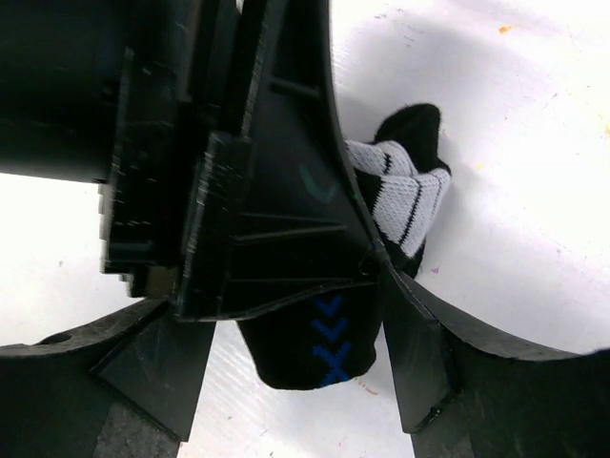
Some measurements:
> Identify the one closer to the camera: the point at (334, 324) or the point at (466, 240). Tell me briefly.
The point at (334, 324) is in front.
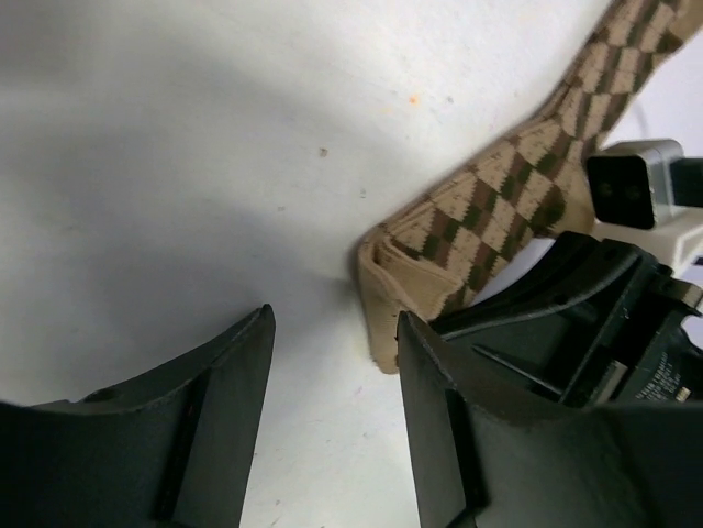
> Identify the one closer to the camera: the point at (120, 180) or the point at (288, 139). Tell me briefly.
The point at (120, 180) is in front.
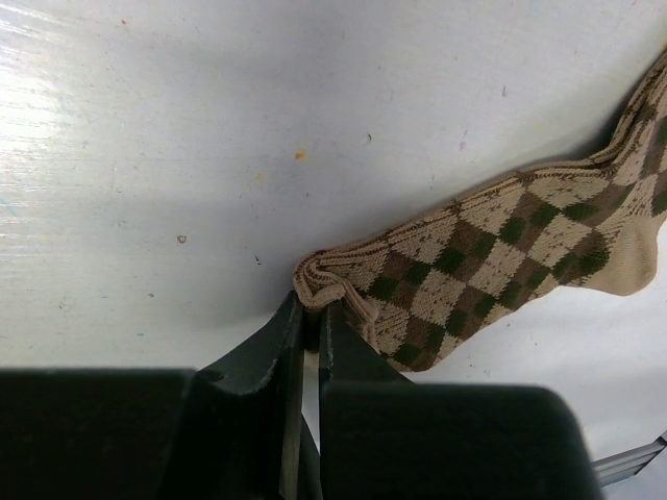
> Identify the one closer to the camera: the point at (607, 243) or the point at (354, 71). Tell me briefly.
The point at (354, 71) is in front.
